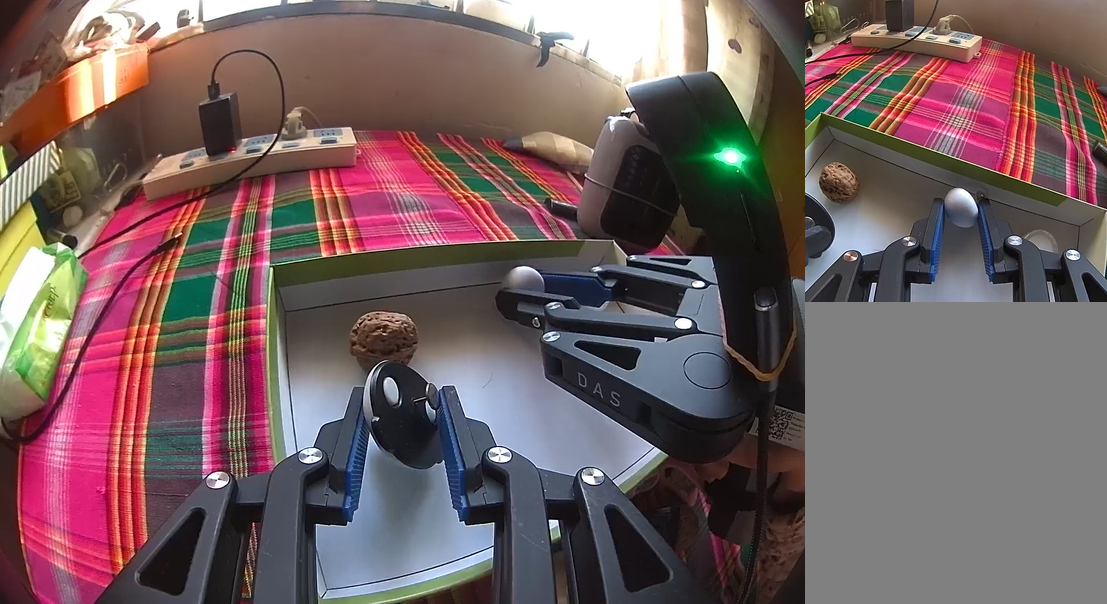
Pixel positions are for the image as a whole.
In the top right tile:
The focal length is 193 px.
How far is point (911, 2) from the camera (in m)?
0.26
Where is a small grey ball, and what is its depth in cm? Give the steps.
Location: (961, 207)
Edge pixels: (944, 208), (977, 207)
Apparent span = sqrt((977 - 944)**2 + (208 - 207)**2) = 33 px
Actual span ~ 1.9 cm
Depth = focal length * actual span / apparent span = 193 * 1.9 / 33 = 11.1 cm
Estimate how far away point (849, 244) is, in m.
0.11
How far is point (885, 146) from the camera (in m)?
0.14
